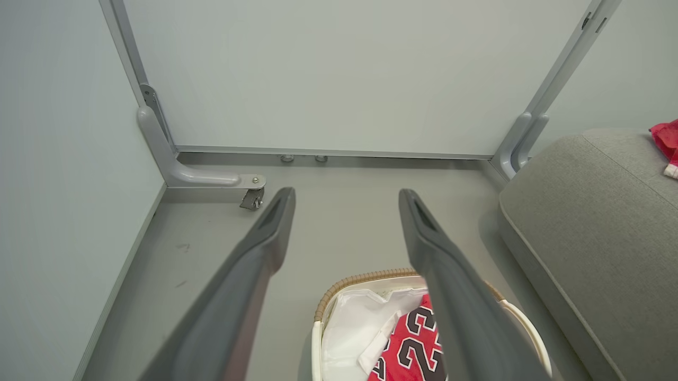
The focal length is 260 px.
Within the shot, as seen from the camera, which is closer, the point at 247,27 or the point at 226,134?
the point at 247,27

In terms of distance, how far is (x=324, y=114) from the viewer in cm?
64.0

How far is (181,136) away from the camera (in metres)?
0.622

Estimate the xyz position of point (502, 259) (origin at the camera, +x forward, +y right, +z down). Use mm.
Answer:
(624, 399, 193)

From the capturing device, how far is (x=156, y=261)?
0.505m

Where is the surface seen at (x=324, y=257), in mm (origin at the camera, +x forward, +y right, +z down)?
(567, -33, 168)

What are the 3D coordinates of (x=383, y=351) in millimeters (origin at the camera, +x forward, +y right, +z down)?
(394, 68, 264)

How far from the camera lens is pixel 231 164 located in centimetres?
73.9

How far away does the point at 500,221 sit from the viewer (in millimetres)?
604

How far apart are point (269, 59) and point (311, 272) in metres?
0.452

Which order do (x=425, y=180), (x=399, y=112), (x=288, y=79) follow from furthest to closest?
(x=425, y=180) > (x=399, y=112) > (x=288, y=79)

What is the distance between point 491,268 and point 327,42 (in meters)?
0.627

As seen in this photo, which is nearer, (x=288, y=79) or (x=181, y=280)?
(x=181, y=280)

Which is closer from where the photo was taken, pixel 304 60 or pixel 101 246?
pixel 101 246

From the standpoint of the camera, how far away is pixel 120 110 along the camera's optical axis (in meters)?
0.393

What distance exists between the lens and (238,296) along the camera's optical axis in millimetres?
64

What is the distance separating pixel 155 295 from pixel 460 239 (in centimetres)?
67.6

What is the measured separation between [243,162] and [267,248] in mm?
726

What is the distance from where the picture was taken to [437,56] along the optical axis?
1.892 ft

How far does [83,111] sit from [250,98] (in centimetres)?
31.2

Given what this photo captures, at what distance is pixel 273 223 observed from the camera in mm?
87

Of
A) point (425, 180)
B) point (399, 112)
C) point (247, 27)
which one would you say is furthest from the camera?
point (425, 180)

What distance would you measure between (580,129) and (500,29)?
1.677 ft
